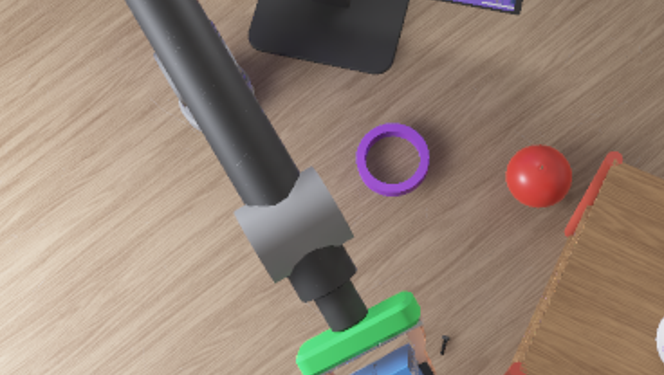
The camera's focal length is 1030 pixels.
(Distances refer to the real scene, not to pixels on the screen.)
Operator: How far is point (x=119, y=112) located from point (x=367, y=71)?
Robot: ~0.37 meters
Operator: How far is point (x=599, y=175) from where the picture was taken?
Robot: ~1.13 meters
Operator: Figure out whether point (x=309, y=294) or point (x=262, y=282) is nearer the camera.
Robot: Point (x=309, y=294)
